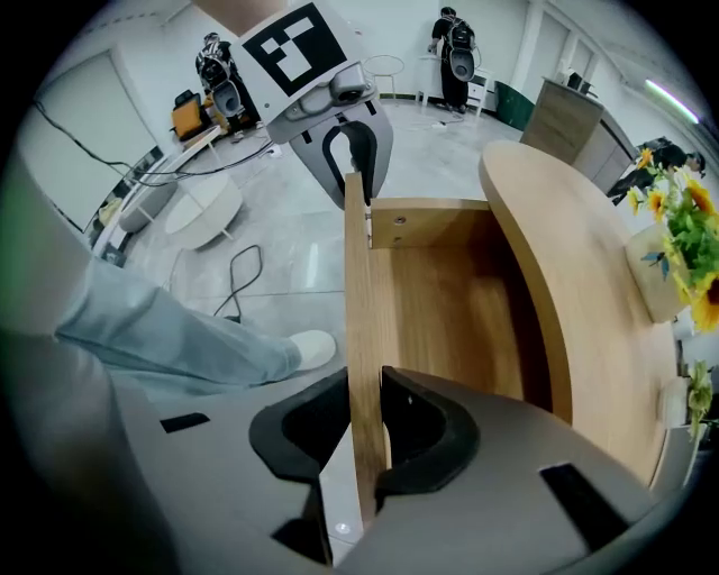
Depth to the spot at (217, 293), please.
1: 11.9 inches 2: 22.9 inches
2
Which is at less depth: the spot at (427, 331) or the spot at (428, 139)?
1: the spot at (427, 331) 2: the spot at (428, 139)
1
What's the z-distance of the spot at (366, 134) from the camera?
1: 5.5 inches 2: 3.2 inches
1
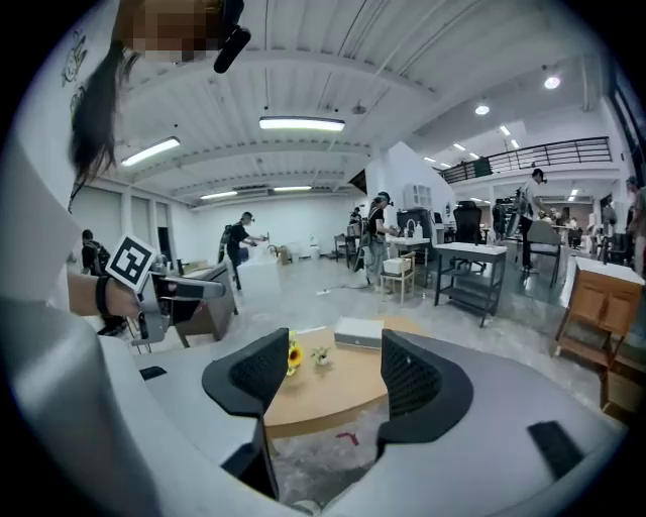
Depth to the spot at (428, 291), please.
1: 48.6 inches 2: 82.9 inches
2
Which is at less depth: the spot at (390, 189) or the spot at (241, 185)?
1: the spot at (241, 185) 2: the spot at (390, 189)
2
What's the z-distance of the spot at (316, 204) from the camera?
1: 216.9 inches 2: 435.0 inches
1
